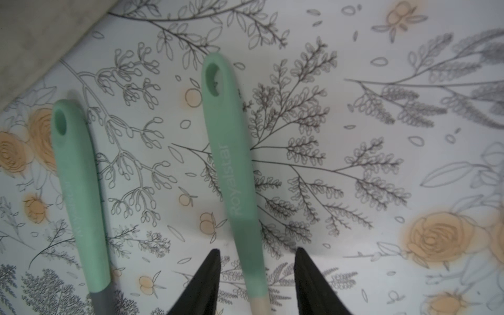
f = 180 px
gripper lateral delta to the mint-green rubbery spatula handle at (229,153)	1.2 cm to the left.
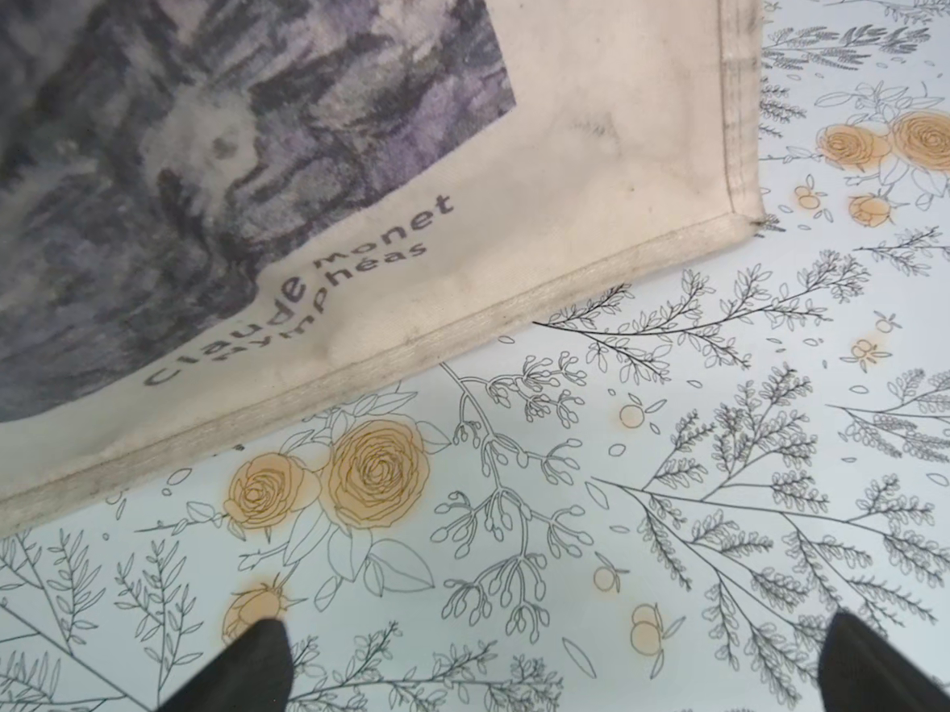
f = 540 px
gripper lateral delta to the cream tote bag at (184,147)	7.7 cm to the left.
